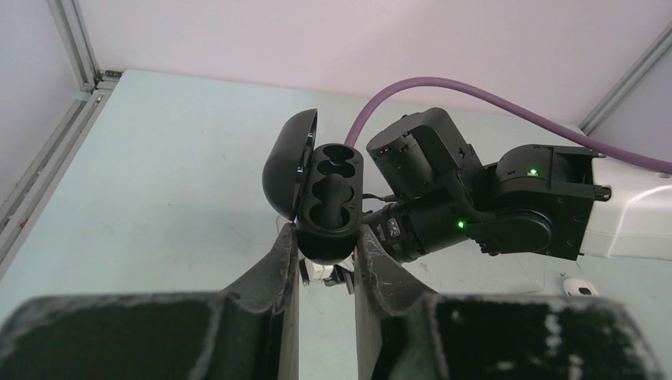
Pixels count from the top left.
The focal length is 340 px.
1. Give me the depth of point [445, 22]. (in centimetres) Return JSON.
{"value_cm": 67.8}
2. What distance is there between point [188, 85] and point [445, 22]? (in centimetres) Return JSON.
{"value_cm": 52.6}
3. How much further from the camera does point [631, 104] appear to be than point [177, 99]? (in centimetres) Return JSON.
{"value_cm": 20.1}
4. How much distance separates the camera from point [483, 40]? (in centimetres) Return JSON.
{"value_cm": 71.7}
